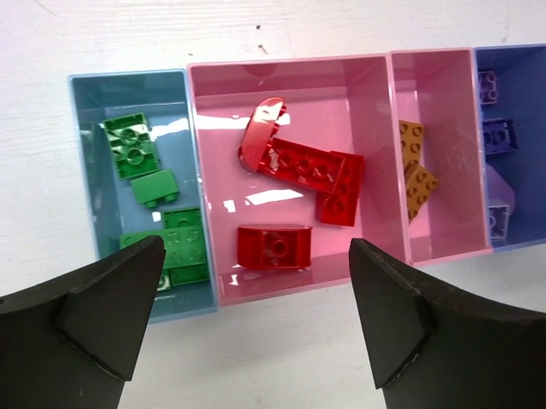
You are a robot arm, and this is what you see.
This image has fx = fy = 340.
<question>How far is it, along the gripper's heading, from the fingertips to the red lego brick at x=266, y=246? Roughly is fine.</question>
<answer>About 6 centimetres, forward only.</answer>
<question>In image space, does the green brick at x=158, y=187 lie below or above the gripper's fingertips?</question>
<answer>In the image, the green brick at x=158, y=187 is above the gripper's fingertips.</answer>
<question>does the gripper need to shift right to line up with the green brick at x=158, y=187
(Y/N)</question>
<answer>N</answer>
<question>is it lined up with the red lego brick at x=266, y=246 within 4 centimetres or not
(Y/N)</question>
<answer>N</answer>
